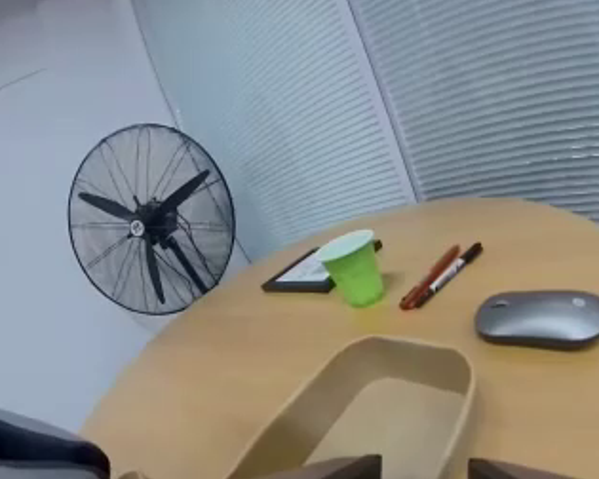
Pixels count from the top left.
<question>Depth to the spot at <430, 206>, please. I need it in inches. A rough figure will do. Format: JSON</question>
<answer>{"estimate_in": 25}</answer>
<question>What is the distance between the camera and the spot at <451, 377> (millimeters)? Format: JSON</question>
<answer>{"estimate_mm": 150}</answer>
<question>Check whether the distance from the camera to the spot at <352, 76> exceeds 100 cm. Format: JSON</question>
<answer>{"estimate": false}</answer>
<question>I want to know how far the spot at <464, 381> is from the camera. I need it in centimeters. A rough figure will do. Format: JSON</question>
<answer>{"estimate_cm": 14}</answer>
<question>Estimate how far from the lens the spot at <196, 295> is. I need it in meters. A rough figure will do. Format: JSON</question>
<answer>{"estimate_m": 1.46}</answer>
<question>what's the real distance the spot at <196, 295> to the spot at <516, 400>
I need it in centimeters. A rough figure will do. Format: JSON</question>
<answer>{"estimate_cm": 149}</answer>
